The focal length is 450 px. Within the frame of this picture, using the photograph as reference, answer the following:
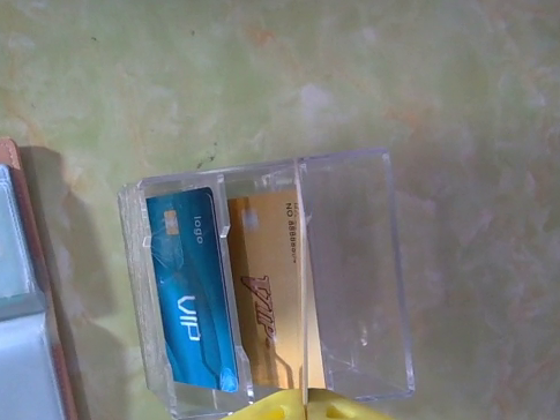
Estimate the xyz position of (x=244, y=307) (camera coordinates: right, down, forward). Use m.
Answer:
(-0.016, 0.044, 0.202)

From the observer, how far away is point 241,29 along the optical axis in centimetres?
23.6

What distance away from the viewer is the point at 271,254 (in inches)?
7.51

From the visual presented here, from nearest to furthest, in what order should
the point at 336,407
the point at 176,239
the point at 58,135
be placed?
the point at 336,407, the point at 176,239, the point at 58,135

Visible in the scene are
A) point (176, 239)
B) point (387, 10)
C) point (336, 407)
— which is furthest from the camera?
point (387, 10)

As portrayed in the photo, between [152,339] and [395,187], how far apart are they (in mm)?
151

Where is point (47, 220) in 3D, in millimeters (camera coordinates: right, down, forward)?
(-114, 6, 224)

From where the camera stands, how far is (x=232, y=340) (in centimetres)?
18.7

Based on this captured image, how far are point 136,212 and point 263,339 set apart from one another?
0.254 feet

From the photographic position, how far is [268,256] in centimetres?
19.2

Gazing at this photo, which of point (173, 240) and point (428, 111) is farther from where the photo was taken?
point (428, 111)

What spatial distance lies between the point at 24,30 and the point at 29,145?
2.16 inches

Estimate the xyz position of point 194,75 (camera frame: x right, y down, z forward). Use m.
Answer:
(-0.043, -0.068, 0.233)

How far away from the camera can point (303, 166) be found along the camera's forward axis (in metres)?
0.180

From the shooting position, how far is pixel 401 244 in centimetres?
24.5

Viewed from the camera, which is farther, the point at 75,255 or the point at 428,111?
the point at 428,111

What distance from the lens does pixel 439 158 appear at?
249 millimetres

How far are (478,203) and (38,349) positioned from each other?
0.788 ft

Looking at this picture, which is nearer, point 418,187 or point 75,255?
point 75,255

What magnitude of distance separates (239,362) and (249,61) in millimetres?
149

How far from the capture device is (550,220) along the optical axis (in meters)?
0.257

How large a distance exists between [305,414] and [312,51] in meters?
0.204

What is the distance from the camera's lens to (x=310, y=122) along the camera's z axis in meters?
0.240
